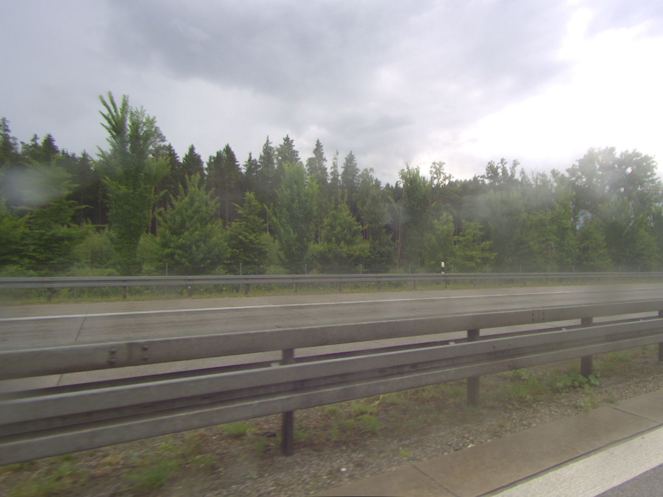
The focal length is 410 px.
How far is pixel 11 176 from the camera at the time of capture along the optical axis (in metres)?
77.2

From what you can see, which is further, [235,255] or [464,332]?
[235,255]

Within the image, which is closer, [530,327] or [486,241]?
[530,327]

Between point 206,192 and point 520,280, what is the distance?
685 inches

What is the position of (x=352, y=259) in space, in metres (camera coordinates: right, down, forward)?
(1.12, 0.56, 21.21)

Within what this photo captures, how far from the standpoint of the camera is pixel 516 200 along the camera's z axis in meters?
26.5

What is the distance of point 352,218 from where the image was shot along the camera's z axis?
71.2 ft

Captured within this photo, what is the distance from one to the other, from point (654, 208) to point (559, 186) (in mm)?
13211

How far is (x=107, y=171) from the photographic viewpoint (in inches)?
668

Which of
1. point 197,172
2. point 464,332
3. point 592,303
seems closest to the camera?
point 464,332

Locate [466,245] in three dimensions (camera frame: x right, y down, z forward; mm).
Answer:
(8838, -199, 26149)

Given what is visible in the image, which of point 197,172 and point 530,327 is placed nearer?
point 530,327

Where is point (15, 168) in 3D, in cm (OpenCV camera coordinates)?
(-5733, -1401, 7836)

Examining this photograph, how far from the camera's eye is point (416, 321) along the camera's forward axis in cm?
364

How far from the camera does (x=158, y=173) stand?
17.1 metres

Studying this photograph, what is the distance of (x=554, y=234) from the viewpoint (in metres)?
28.5

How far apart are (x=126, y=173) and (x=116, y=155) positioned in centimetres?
72

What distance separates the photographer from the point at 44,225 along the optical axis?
16.0 m

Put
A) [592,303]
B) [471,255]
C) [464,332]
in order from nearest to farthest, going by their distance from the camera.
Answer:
[464,332] → [592,303] → [471,255]

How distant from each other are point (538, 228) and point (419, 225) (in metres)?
11.5

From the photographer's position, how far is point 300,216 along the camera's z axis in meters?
19.9

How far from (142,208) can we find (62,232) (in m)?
2.78

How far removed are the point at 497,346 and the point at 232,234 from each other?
52.8 ft
